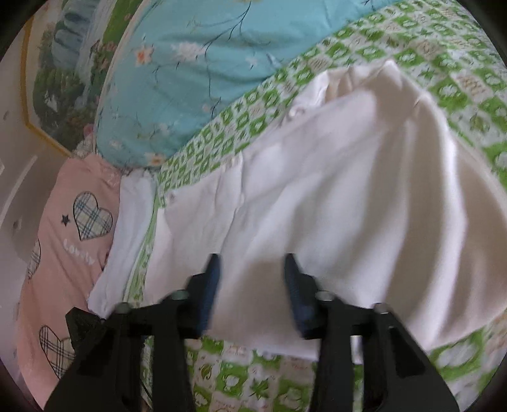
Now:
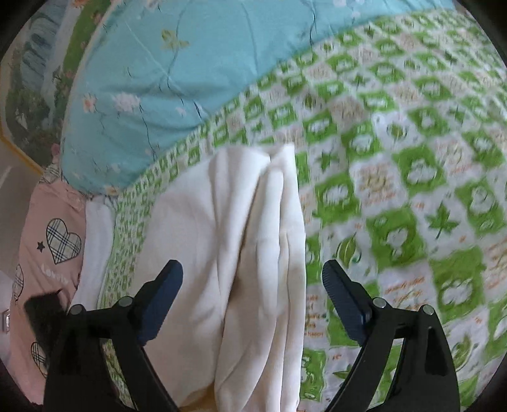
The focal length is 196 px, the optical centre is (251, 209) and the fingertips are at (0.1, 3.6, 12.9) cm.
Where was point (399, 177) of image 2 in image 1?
[482, 81]
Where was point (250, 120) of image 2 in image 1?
[337, 59]
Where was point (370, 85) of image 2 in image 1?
[434, 35]
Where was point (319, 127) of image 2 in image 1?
[409, 58]
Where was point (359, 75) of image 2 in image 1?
[424, 29]
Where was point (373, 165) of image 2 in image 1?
[463, 75]
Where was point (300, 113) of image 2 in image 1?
[387, 50]
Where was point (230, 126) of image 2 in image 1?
[314, 67]
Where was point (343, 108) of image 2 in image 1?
[424, 46]
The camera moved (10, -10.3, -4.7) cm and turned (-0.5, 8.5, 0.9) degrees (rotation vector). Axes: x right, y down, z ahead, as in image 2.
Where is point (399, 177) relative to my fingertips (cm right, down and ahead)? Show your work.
Same point in image 1: (482, 81)
Lens distortion: too large to triangulate
Depth ~ 11.9 cm
Right of the camera ~ 11.5 cm
Down from the camera ~ -2.5 cm
From the fingertips = (right, down, depth) - fingertips = (11.5, -2.5, 11.9) - (0.1, 3.6, 12.9) = (11.4, -6.1, -1.0) cm
If I closed now, would that point be between the fingertips? no
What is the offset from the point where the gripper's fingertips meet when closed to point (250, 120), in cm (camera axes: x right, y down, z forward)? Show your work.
Same point in image 1: (337, 59)
Lens distortion: too large to triangulate
Depth ~ 27.8 cm
Right of the camera ~ -0.2 cm
Down from the camera ~ -13.6 cm
From the fingertips = (right, down, depth) - fingertips = (-0.2, -13.6, 27.8) - (0.1, 3.6, 12.9) = (-0.3, -17.2, 14.9) cm
If I closed now, would that point be between the fingertips? no
